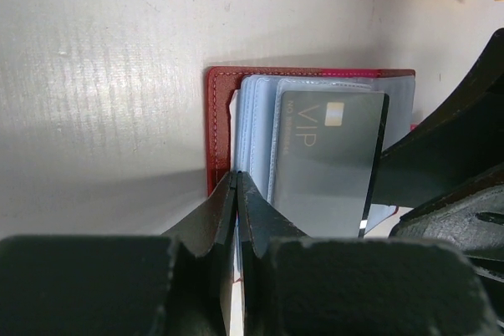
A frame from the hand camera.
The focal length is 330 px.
- Are both of these false from the camera's view: 'the dark grey card @ (330, 139) is right of the gripper' and 'the gripper is left of the dark grey card @ (330, 139)'?
- no
- To centre the dark grey card @ (330, 139) in the shot, which way should the camera pan, right or left?
- right
